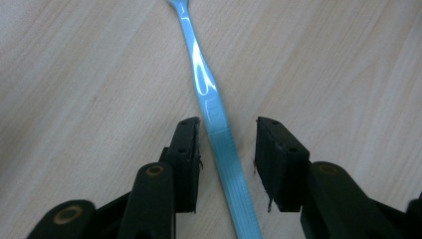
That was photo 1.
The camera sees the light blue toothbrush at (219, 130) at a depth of 4.6 inches.
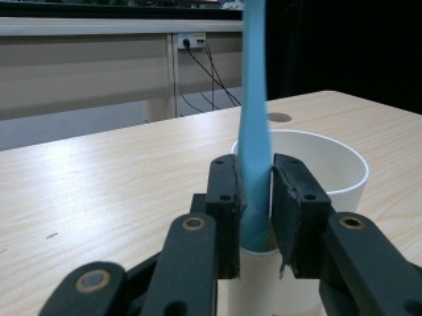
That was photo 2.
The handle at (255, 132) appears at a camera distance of 3.7 inches.
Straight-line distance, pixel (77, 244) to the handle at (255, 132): 7.8 inches.
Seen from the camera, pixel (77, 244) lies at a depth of 9.2 inches.
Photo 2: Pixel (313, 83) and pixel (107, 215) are 50.1 inches apart.
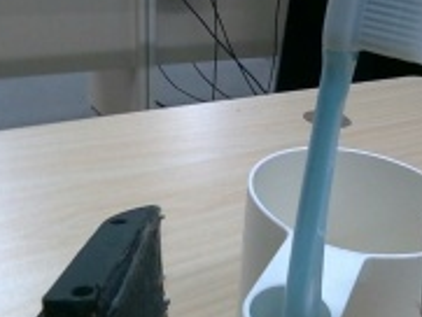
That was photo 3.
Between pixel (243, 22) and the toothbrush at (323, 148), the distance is 70.8 inches.
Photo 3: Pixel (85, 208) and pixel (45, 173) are 2.3 inches apart.
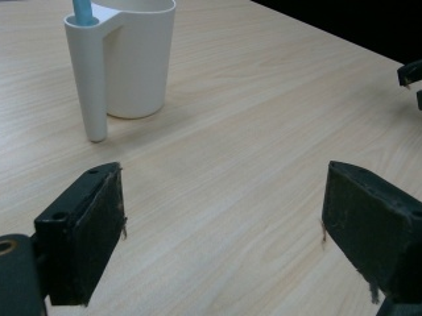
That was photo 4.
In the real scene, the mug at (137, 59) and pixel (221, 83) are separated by 5.8 inches, point to point.
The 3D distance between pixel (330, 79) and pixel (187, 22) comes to 10.1 inches.
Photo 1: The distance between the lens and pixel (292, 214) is 4.9 inches.
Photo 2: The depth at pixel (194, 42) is 62.4 inches.
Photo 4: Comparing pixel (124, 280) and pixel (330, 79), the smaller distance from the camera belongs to pixel (124, 280).
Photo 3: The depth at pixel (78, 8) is 59.4 inches.
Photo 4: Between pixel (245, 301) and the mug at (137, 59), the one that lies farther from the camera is the mug at (137, 59).
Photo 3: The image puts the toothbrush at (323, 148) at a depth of 3.6 inches.
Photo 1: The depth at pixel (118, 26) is 4.8 inches.
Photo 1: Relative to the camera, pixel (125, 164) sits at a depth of 4.7 inches.
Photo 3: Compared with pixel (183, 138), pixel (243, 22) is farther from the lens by 54.2 inches.
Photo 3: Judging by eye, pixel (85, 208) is 13.2 inches from the camera.
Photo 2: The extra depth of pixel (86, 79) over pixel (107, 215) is 44.4 inches.
